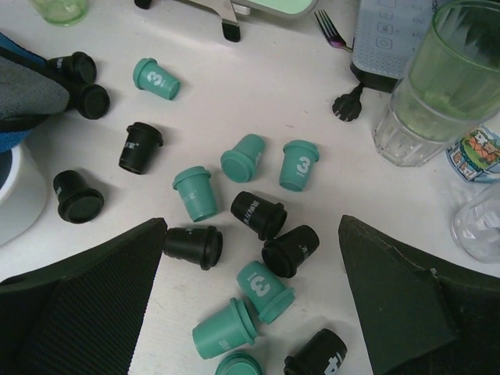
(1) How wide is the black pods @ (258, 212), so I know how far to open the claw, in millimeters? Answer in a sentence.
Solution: The estimated width of the black pods @ (258, 212) is 28mm.
